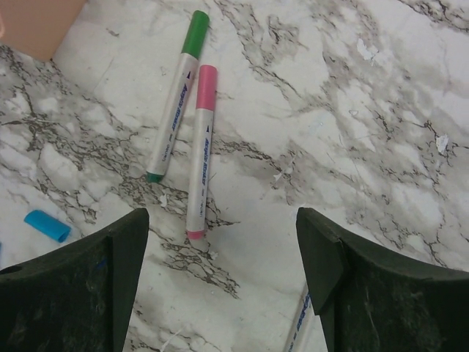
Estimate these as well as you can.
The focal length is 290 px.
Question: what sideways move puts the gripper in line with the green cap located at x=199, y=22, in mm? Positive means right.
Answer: -16

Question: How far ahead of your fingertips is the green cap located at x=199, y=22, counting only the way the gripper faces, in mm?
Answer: 129

